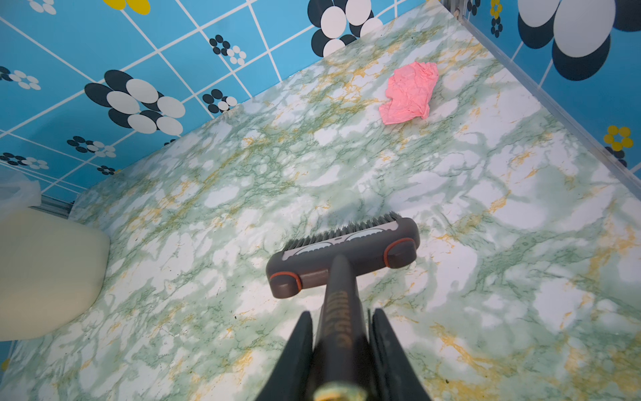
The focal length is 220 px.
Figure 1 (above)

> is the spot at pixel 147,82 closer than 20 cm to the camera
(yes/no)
No.
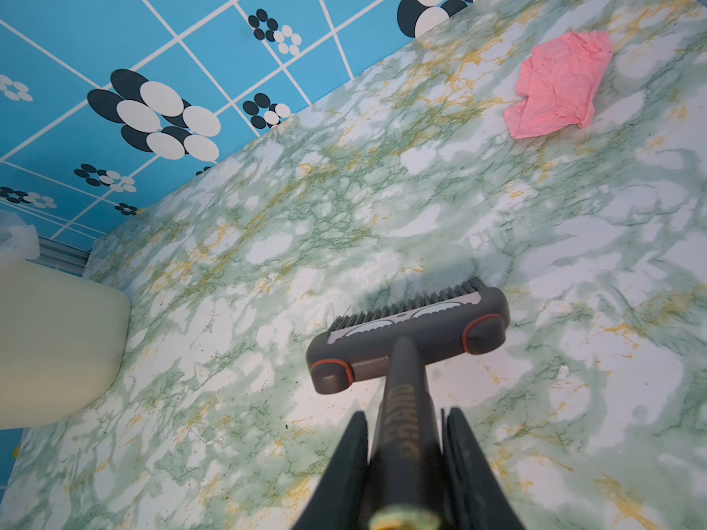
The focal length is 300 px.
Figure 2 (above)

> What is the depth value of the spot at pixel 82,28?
Around 44.8 cm.
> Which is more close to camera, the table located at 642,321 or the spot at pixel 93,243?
The table located at 642,321 is in front.
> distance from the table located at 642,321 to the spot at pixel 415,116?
approx 32.6 cm
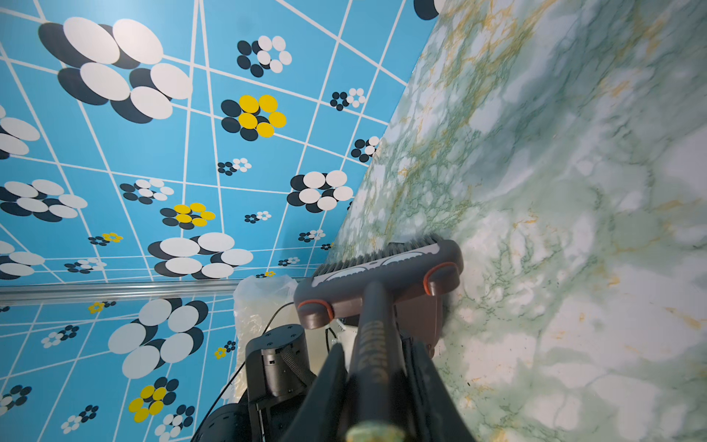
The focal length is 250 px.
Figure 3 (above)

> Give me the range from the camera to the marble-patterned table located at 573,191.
22.5 cm or so.
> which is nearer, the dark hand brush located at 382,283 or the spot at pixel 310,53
The closer one is the dark hand brush located at 382,283.
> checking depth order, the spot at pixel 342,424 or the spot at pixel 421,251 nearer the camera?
The spot at pixel 342,424, by the look of it.
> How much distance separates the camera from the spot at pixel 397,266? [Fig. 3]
Depth: 18.0 cm.
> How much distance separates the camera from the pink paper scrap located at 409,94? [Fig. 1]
Looks like 36.6 cm.
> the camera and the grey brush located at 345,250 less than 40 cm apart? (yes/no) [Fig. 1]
Yes.
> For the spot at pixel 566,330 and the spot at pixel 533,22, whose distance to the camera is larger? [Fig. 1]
The spot at pixel 533,22.
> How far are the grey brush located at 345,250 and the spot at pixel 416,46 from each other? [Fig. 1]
~44.1 cm
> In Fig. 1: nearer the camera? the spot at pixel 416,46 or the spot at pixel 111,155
Looks like the spot at pixel 416,46.
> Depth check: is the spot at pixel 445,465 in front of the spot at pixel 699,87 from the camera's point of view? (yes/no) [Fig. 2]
Yes.
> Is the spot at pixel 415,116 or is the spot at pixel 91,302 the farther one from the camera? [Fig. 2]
The spot at pixel 91,302, by depth.
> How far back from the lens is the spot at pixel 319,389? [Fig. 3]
Estimated at 7.1 cm.
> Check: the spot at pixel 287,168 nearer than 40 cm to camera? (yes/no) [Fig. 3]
No.
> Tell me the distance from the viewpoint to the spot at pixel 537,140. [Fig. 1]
Maybe 29.4 cm.
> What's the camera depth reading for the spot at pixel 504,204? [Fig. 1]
That's 27.7 cm.
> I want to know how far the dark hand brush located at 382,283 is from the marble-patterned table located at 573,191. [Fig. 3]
19.3 cm or so.
